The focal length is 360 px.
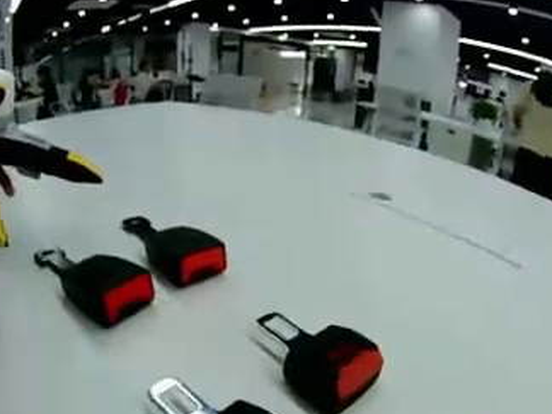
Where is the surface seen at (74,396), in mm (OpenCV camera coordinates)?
(-120, 112, 171)

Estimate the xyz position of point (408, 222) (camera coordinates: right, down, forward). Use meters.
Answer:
(0.187, 0.017, 0.489)

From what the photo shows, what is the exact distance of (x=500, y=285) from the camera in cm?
35.1

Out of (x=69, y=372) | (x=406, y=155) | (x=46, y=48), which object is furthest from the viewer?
(x=46, y=48)

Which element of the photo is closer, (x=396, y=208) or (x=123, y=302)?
(x=123, y=302)

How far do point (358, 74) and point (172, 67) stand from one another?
124.54 inches

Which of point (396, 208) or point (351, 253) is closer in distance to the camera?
point (351, 253)

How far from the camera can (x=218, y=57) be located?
591.2 cm

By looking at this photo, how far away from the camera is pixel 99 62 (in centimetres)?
553.7

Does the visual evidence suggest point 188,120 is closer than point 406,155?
No

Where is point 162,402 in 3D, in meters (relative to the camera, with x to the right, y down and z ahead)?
(-0.064, 0.112, 0.179)

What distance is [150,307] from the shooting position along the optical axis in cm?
26.4

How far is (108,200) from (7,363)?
0.317 m

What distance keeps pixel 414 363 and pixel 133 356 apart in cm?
19.9

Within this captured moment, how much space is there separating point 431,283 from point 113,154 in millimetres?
656

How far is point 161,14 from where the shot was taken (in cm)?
581.6

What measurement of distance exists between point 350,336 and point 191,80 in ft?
17.701

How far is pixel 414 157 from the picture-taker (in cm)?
95.7

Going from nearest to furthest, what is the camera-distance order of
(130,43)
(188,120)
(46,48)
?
1. (188,120)
2. (46,48)
3. (130,43)

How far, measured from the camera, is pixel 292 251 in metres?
0.374

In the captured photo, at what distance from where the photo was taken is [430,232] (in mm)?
463

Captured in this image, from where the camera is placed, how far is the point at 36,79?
181.84 inches

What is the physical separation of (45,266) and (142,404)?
0.657 ft
